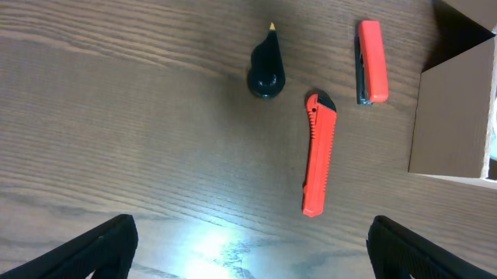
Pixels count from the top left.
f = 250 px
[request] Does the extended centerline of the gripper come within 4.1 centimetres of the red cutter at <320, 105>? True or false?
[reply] false
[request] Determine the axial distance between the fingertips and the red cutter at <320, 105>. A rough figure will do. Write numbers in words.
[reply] twenty-two centimetres
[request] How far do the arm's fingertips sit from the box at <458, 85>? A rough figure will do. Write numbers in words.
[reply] twenty-nine centimetres
